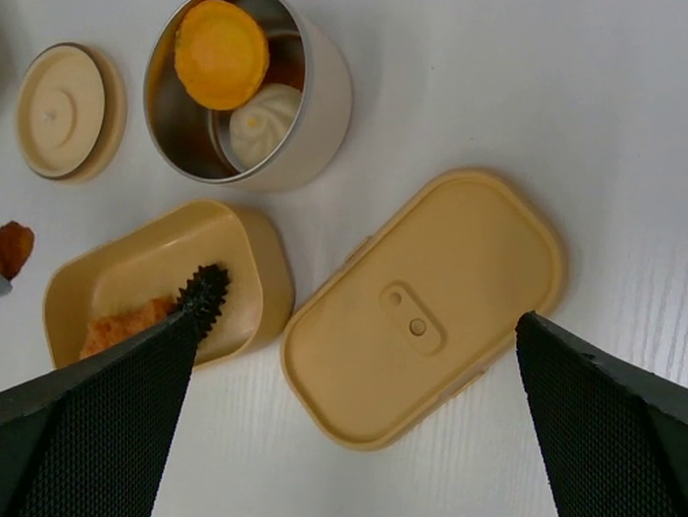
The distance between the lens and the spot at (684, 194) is 26 centimetres.
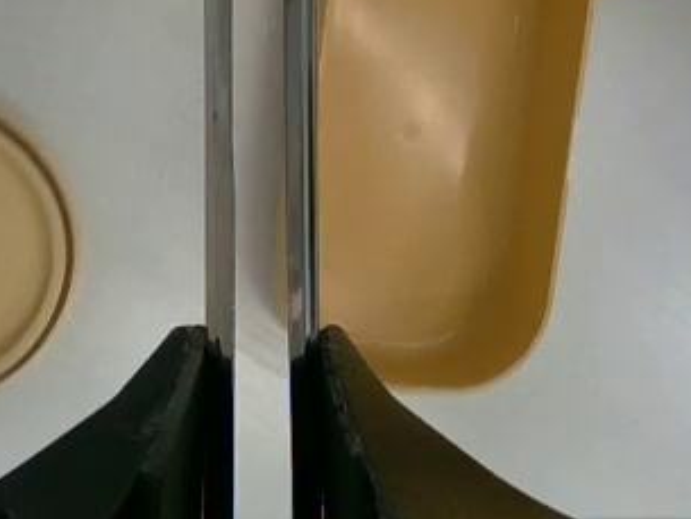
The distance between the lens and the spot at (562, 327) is 39 centimetres.
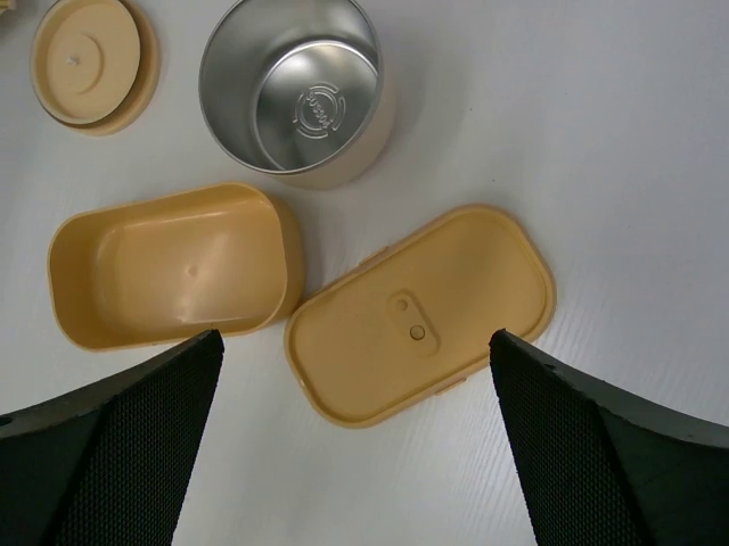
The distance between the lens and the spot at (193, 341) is 13 centimetres.
